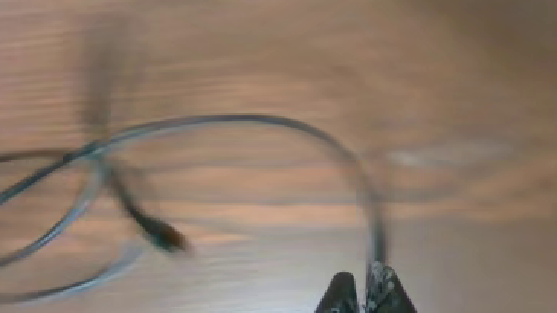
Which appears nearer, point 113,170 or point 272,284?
point 272,284

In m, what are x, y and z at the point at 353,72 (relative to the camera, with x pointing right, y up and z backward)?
(0.052, 0.058, -0.338)

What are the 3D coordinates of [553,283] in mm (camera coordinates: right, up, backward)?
(175, -81, -296)

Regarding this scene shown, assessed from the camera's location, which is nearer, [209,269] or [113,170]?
[209,269]

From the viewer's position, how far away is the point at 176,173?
360 mm

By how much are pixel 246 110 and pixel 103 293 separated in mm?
160

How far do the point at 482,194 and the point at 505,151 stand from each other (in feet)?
0.106

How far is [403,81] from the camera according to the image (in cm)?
33.0

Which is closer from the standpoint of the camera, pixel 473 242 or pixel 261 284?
pixel 473 242

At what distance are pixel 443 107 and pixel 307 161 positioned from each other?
99 mm

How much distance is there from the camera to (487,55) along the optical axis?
1.044 feet

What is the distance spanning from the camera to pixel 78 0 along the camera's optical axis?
1.278ft

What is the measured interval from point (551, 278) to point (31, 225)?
0.358m

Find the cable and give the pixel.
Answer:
(247,118)

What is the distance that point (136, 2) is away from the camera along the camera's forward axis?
0.379 meters

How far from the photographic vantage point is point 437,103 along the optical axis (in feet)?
1.060

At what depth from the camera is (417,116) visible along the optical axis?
0.325 meters

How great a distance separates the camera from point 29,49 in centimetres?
39.4
